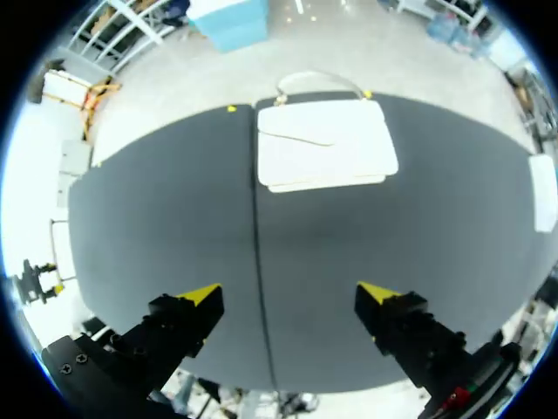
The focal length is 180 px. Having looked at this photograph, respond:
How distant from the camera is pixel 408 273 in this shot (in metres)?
0.280

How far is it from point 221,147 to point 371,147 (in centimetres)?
26.2

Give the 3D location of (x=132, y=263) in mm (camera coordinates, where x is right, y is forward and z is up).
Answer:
(-418, 359, -125)

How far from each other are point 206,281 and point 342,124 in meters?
0.366

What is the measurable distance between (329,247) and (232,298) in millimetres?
205

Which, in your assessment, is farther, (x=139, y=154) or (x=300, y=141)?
(x=139, y=154)

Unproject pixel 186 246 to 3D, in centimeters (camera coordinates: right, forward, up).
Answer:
(-20.5, 33.1, -6.0)

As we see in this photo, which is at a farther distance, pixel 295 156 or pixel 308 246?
pixel 308 246

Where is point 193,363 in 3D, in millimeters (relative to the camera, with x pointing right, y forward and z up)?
(-263, 347, -410)

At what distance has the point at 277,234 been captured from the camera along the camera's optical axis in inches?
12.12

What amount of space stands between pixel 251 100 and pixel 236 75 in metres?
0.099

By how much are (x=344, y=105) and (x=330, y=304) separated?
1.083 ft

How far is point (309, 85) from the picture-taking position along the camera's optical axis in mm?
299

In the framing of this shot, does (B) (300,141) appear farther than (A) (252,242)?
No

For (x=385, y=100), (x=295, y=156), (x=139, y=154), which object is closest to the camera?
(x=295, y=156)

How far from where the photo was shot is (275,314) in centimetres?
31.2

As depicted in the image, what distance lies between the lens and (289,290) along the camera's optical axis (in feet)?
1.009

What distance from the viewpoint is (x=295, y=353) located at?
0.309 m

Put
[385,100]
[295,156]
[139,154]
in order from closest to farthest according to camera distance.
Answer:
[295,156] → [385,100] → [139,154]

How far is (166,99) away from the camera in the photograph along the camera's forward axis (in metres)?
0.348

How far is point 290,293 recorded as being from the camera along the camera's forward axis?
307mm

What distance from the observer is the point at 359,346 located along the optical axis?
29.2 cm

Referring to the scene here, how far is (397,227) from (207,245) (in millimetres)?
347
